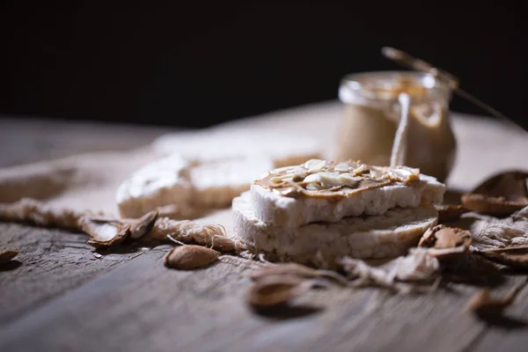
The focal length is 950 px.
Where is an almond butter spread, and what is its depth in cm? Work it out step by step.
Pixel: (333, 179)
Edges: (254, 182), (418, 173)
Size in the image = √((418 - 254)² + (182 - 173)²) = 164 px
Real size ≈ 7.4 cm
Distance = focal length × real size / size in the image = 950 × 7.4 / 164 = 42.9 cm
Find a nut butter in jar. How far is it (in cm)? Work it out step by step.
Pixel: (385, 118)
Edges: (339, 97), (455, 142)
Size in the image = √((455 - 339)² + (142 - 97)²) = 124 px
Real size ≈ 6.9 cm
Distance = focal length × real size / size in the image = 950 × 6.9 / 124 = 52.9 cm
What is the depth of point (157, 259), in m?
0.424
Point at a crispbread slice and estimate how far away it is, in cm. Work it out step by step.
Pixel: (334, 234)
Edges: (238, 234), (435, 223)
Size in the image = √((435 - 238)² + (234 - 223)²) = 197 px
Real size ≈ 8.5 cm
Distance = focal length × real size / size in the image = 950 × 8.5 / 197 = 41.0 cm
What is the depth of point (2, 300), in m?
0.388
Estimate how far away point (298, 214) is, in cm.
40.6
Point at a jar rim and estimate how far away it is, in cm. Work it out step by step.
Pixel: (388, 84)
Edges: (340, 85), (444, 83)
Size in the image = √((444 - 340)² + (85 - 83)²) = 104 px
Real size ≈ 6.0 cm
Distance = focal length × real size / size in the image = 950 × 6.0 / 104 = 54.8 cm
